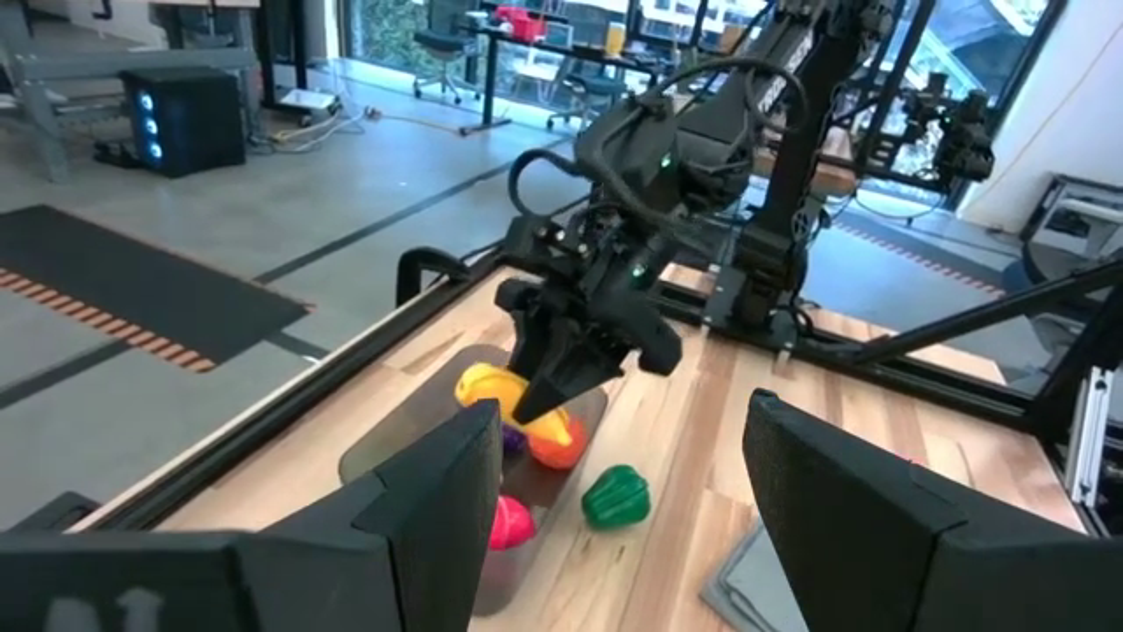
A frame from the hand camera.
### What is the distance between the camera and the dark green toy pepper, in centimetres?
45 centimeters

### What's the minimum gripper opening that fits around the dark green toy pepper, in centimetres?
5 centimeters

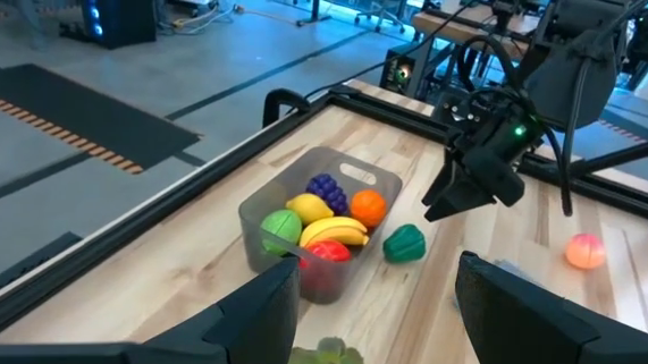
### What is the distance between the camera and the lemon seen at (311, 209), in centimetres?
48 centimeters

